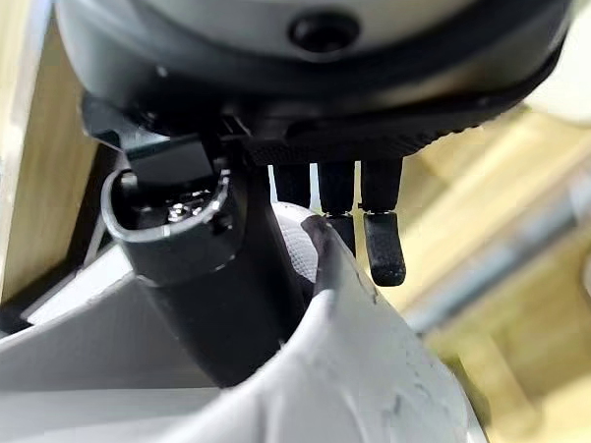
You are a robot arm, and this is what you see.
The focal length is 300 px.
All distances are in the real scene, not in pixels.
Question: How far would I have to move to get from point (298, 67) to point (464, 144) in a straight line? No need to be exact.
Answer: 365mm

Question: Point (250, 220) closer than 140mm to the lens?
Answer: yes

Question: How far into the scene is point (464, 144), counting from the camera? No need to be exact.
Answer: 347mm

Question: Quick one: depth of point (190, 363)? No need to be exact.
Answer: 131mm

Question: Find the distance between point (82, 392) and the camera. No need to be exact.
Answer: 127mm

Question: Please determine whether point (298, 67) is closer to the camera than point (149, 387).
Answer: yes

